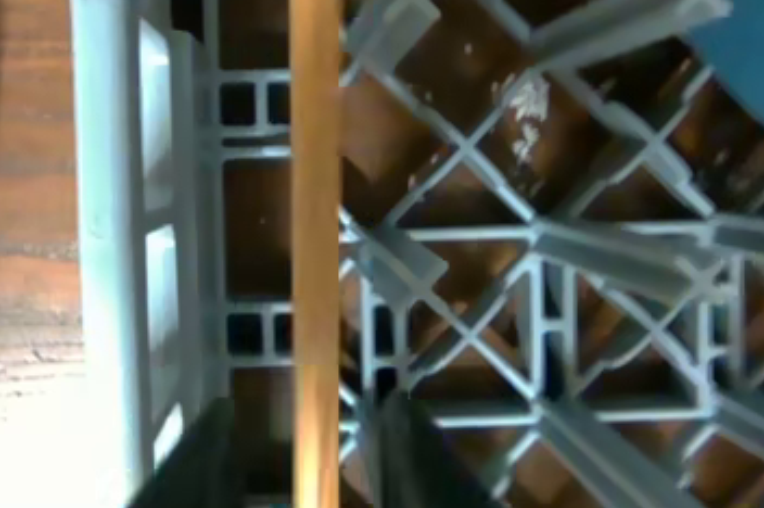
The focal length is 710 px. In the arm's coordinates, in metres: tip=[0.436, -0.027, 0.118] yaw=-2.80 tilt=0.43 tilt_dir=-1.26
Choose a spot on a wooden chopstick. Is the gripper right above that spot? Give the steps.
Wooden chopstick: at (315, 92)
Spot straight below the gripper: (296, 455)
Error right in the image ~ 0.002 m
Error up in the image ~ 0.048 m
Image right, in the arm's axes = (cos(yaw), sin(yaw)) = (cos(-2.80), sin(-2.80)) = (-0.942, -0.335)
Image up, in the arm's axes = (-sin(yaw), cos(yaw)) = (0.335, -0.942)
Move = error right * image right + error up * image up = 0.002 * (-0.942, -0.335) + 0.048 * (0.335, -0.942) = (0.014, -0.046) m
Target = tip + move = (0.436, -0.027) + (0.014, -0.046) = (0.450, -0.073) m
Length of the move = sqrt(0.014**2 + (-0.046)**2) = 0.048 m
Lined up (within 0.02 m)? 0.048 >= 0.02, so no
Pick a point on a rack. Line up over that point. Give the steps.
Rack: at (563, 331)
Spot straight below the gripper: (296, 455)
Error right in the image ~ 0.080 m
Error up in the image ~ -0.004 m
Image right, in the arm's axes = (cos(yaw), sin(yaw)) = (cos(-2.80), sin(-2.80)) = (-0.942, -0.335)
Image up, in the arm's axes = (-sin(yaw), cos(yaw)) = (0.335, -0.942)
Move = error right * image right + error up * image up = 0.080 * (-0.942, -0.335) + (-0.004) * (0.335, -0.942) = (-0.077, -0.023) m
Target = tip + move = (0.436, -0.027) + (-0.077, -0.023) = (0.359, -0.050) m
Length of the move = sqrt((-0.077)**2 + (-0.023)**2) = 0.080 m
Lined up before moving (within 0.02 m)? 0.080 >= 0.02, so no
